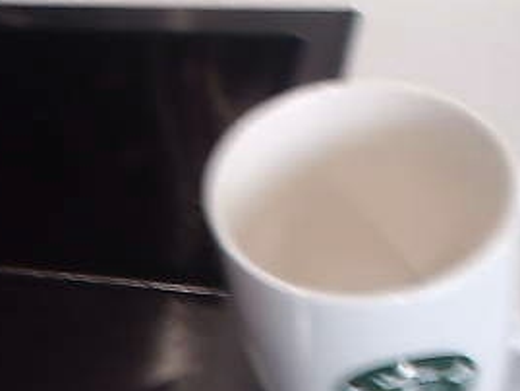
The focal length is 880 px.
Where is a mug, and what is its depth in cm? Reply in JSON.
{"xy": [372, 211], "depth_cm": 28.6}
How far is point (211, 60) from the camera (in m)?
0.46
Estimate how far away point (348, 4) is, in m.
0.47
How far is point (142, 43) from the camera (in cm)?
46.5
